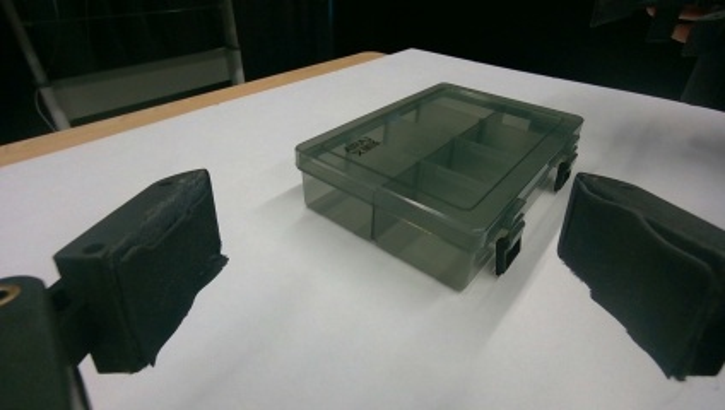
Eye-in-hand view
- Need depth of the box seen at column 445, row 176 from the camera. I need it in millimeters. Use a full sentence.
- The distance from the camera to the box seen at column 445, row 176 is 226 millimeters.
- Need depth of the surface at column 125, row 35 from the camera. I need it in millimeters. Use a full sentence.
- The distance from the camera to the surface at column 125, row 35 is 1452 millimeters.
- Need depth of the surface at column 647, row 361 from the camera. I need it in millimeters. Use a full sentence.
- The distance from the camera to the surface at column 647, row 361 is 174 millimeters.
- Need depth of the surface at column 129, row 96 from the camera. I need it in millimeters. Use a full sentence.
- The distance from the camera to the surface at column 129, row 96 is 1550 millimeters.
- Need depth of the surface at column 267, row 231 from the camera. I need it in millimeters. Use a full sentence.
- The distance from the camera to the surface at column 267, row 231 is 247 millimeters.
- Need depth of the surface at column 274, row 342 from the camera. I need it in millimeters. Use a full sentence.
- The distance from the camera to the surface at column 274, row 342 is 178 millimeters.
